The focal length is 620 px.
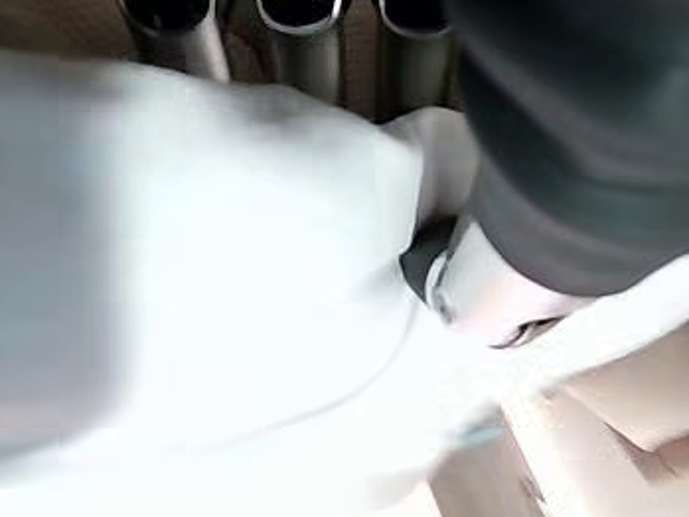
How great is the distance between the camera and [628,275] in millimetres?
95

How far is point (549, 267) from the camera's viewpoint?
0.321 feet

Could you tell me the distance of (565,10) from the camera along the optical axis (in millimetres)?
66

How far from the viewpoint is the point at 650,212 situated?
0.273 feet

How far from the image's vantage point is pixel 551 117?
0.07 metres

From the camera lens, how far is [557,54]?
68mm

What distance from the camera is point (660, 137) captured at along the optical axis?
0.07 meters
